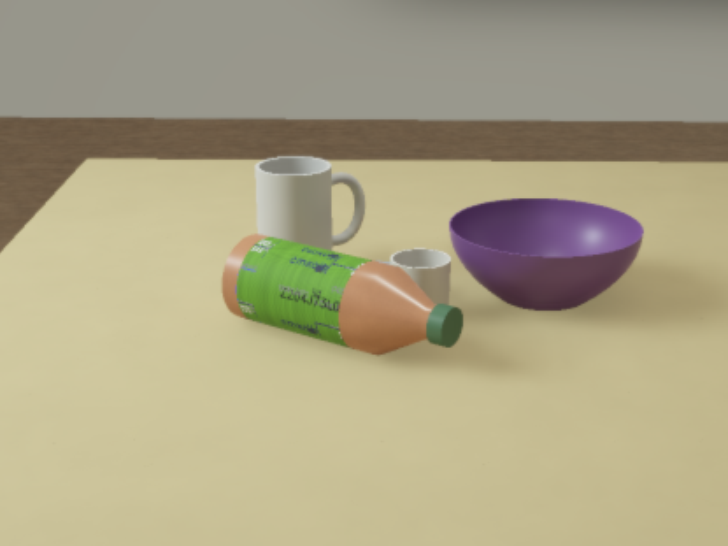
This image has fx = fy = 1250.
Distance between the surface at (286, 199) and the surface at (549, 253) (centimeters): 23.9
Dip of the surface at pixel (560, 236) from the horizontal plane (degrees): 55
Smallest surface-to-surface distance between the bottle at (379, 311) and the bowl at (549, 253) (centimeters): 6.9
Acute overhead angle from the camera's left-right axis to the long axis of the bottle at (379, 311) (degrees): 36
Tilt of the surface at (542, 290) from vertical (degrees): 37
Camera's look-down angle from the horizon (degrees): 20
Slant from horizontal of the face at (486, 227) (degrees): 65
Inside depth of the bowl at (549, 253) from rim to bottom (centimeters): 5.6
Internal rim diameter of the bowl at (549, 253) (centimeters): 15.9
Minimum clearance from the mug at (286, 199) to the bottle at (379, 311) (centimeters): 4.5
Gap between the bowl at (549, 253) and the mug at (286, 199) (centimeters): 9.5
